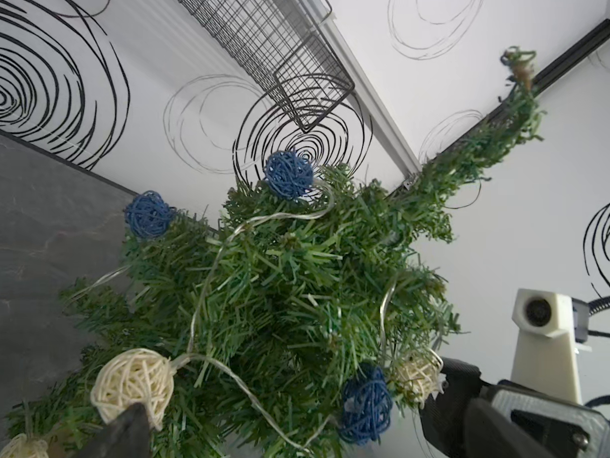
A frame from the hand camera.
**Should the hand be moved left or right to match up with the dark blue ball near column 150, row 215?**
Left, that's it.

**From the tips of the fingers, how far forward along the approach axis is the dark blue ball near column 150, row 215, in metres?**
0.136m ahead.

